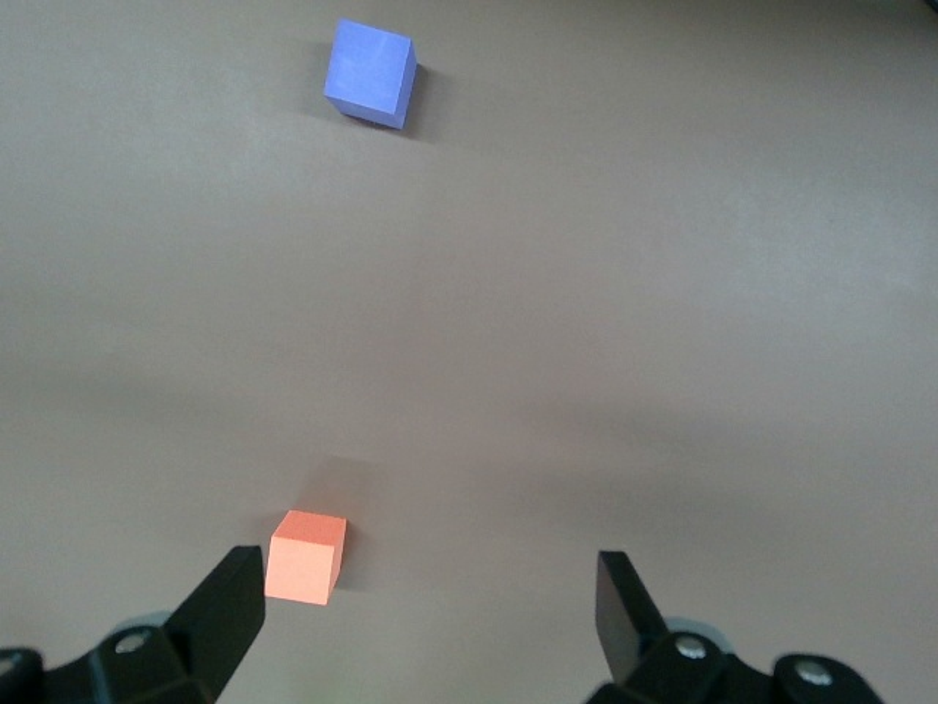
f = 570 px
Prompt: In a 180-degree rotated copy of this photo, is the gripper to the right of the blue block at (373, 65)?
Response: No

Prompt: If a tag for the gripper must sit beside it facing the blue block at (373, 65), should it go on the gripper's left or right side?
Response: Left

